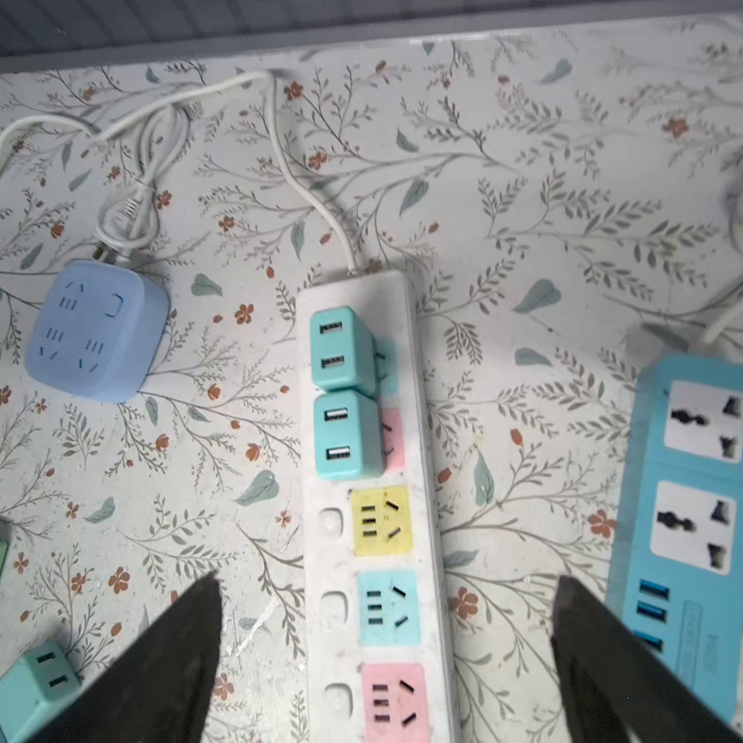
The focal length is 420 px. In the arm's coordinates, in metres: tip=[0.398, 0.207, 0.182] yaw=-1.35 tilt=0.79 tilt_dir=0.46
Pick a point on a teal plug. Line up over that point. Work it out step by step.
Teal plug: pixel (349, 457)
Spot straight below the gripper: (450, 534)
Gap right in the image ≈ -0.041 m
Gap up in the image ≈ 0.038 m
Image right, in the arm's axes = (cos(yaw), sin(yaw)) = (cos(-1.35), sin(-1.35)) = (0.219, -0.976)
Image up, in the arm's axes = (-sin(yaw), cos(yaw)) = (0.976, 0.219)
Move = gap right × image right + gap up × image up = -0.041 × (0.219, -0.976) + 0.038 × (0.976, 0.219) = (0.028, 0.048) m
New position = tip + move = (0.398, 0.207) + (0.028, 0.048) = (0.426, 0.255) m
Length of the move = √(0.028² + 0.048²) = 0.056 m
Lined up already (within 0.02 m)? 0.056 ≥ 0.02, so no
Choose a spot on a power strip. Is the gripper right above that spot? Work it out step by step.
Power strip: pixel (378, 628)
Spot straight below the gripper: (450, 534)
Gap right in the image ≈ -0.038 m
Gap up in the image ≈ -0.043 m
Image right, in the arm's axes = (cos(yaw), sin(yaw)) = (cos(-1.35), sin(-1.35)) = (0.219, -0.976)
Image up, in the arm's axes = (-sin(yaw), cos(yaw)) = (0.976, 0.219)
Move = gap right × image right + gap up × image up = -0.038 × (0.219, -0.976) + (-0.043) × (0.976, 0.219) = (-0.050, 0.028) m
New position = tip + move = (0.398, 0.207) + (-0.050, 0.028) = (0.348, 0.235) m
Length of the move = √((-0.050)² + 0.028²) = 0.057 m
Lined up (within 0.02 m)? 0.057 ≥ 0.02, so no
